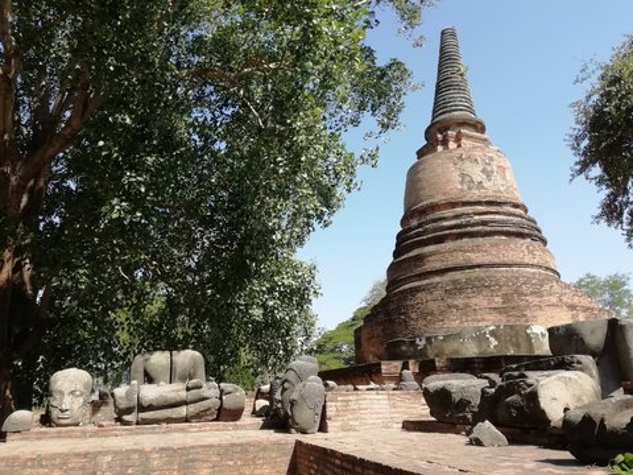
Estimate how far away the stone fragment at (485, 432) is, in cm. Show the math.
Endpoints: (468, 440), (507, 440)
Real span ≈ 33.8 cm
Span in pixels = 507 − 468 = 39 px
Focal length ≈ 530 px
Depth = focal length × real span ÷ span in pixels = 530 × 33.8 ÷ 39 = 459.3 cm
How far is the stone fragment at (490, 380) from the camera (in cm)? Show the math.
Endpoints: (477, 377), (501, 377)
Real span ≈ 27.6 cm
Span in pixels = 501 − 477 = 24 px
Depth = focal length × real span ÷ span in pixels = 530 × 27.6 ÷ 24 = 609.5 cm
